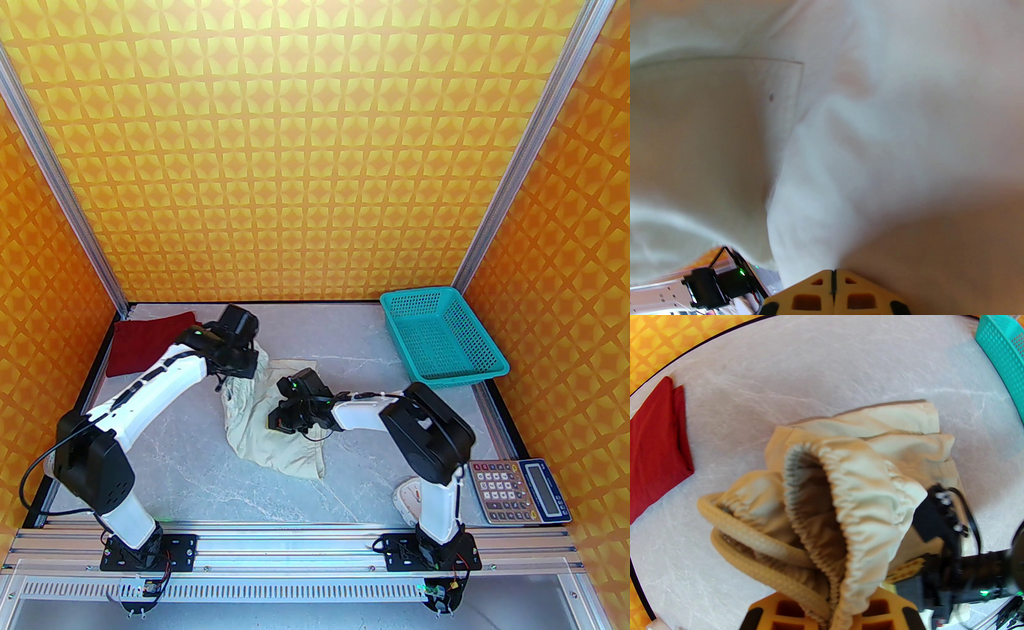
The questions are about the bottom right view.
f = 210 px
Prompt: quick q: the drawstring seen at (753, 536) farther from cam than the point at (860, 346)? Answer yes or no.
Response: no

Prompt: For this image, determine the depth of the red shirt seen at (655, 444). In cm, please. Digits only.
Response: 23.6

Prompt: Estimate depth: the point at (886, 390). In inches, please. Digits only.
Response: 10.6

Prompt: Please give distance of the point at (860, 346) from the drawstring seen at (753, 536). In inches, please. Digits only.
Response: 12.8

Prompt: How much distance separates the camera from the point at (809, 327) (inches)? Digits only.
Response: 10.9

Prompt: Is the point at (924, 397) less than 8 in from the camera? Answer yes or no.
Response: no

